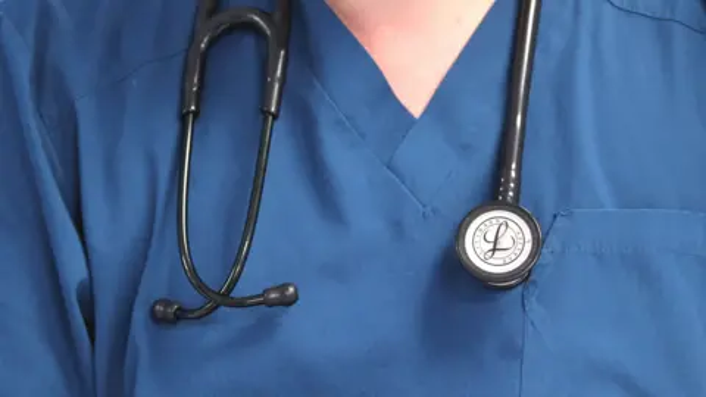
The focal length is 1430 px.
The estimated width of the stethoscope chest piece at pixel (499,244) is 0.043 m.
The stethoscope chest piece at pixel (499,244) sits 0.744 m from the camera.
